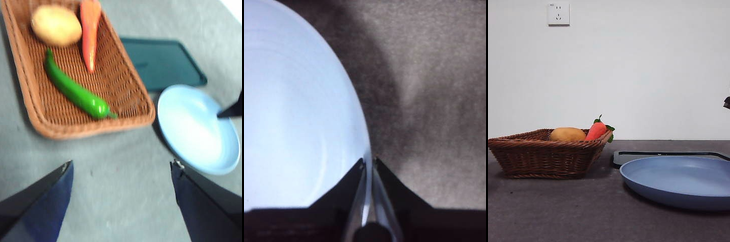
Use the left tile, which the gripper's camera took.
Question: Determine the left-right offset of the potato at (57, 25) from the fingertips. (in cm) Roughly is fine. Say it as you would aloud.
Answer: left eleven centimetres

Question: Determine the left-right offset of the wicker basket at (89, 128) from the fingertips. (in cm) Roughly is fine. Say it as you would aloud.
Answer: left four centimetres

Question: Determine the left-right offset of the green pepper at (77, 93) from the fingertips. (in cm) Roughly is fine. Say it as you would aloud.
Answer: left seven centimetres

